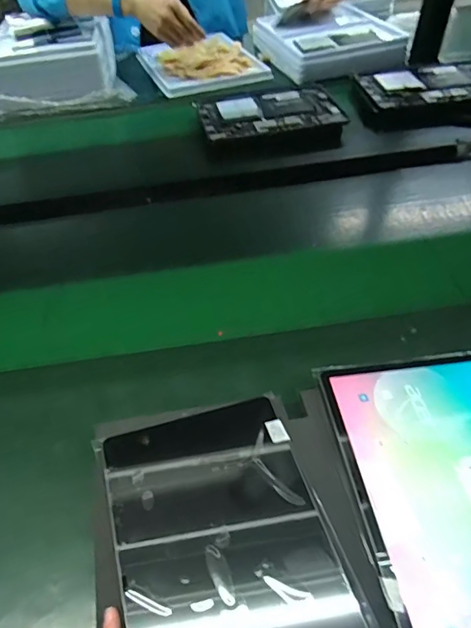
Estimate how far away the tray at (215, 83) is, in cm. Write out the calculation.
Endpoints: (136, 53), (273, 77)
Actual size ≈ 32.7 cm
Size in the image = √((273 - 136)² + (77 - 53)²) = 139 px
Focal length ≈ 460 px
Depth = focal length · actual size / size in the image = 460 · 32.7 / 139 = 108.2 cm
